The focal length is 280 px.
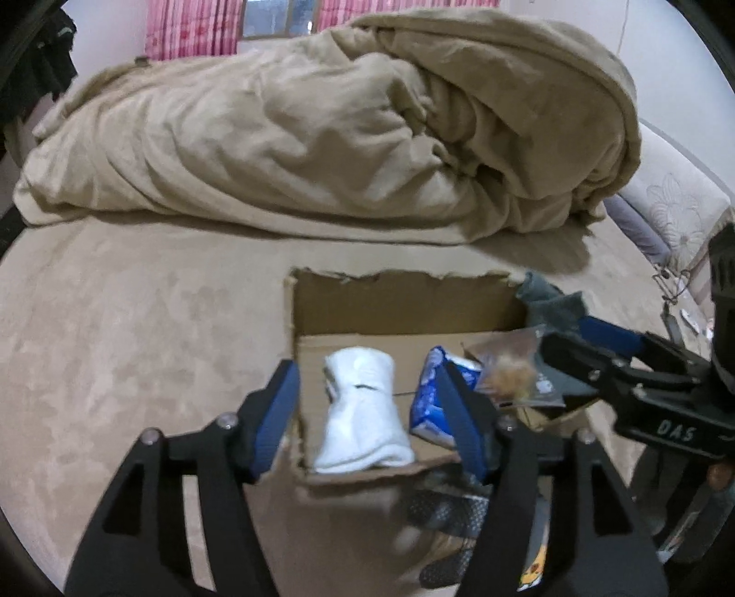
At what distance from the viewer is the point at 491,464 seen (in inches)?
2.49

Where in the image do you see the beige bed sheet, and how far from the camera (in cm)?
[138, 331], 19.2 cm

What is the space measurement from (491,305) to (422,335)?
68mm

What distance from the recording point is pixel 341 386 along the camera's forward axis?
161 mm

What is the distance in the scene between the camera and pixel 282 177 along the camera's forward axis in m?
0.27

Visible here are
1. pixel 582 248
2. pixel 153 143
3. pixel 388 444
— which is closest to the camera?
pixel 388 444

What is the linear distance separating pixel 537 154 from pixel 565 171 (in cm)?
5.1

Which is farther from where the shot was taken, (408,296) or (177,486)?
(408,296)

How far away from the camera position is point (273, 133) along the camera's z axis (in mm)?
250

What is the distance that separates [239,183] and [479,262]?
30.9 cm

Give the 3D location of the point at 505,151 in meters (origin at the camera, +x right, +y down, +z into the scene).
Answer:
(0.180, -0.188, 0.296)

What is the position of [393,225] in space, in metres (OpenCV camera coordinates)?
(0.034, -0.088, 0.337)

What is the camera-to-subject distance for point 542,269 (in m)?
0.37

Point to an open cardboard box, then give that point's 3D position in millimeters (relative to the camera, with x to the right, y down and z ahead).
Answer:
(404, 303), at (30, 5, 214)

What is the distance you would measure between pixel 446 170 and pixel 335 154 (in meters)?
0.15

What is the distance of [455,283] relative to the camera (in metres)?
0.21

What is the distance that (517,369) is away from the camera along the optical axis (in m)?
0.17

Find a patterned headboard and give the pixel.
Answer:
(680, 211)

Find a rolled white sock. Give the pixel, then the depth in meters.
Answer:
[363,409], 0.144 meters

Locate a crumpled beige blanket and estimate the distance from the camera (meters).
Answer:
(322,129), 0.237 meters

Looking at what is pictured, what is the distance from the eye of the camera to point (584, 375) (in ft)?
0.34

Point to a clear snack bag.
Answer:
(510, 372)

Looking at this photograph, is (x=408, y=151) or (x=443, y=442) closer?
(x=443, y=442)
